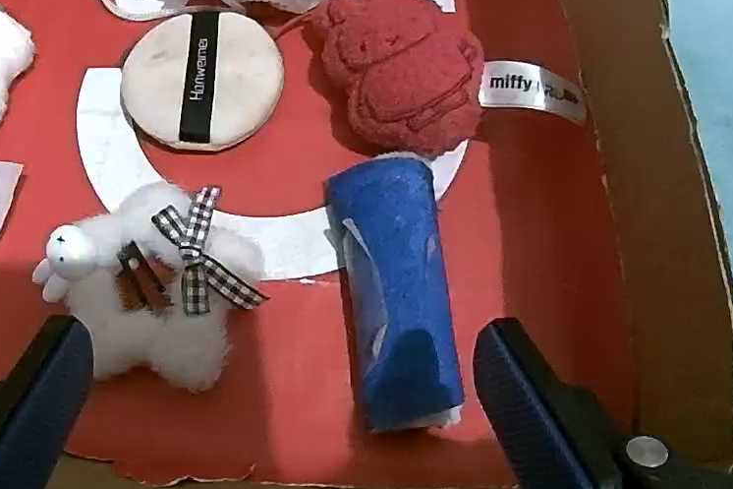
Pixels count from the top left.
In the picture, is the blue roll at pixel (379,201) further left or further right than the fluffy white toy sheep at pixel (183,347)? right
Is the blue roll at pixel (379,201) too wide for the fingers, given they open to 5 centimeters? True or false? False
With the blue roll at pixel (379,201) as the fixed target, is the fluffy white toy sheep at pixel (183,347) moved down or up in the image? up
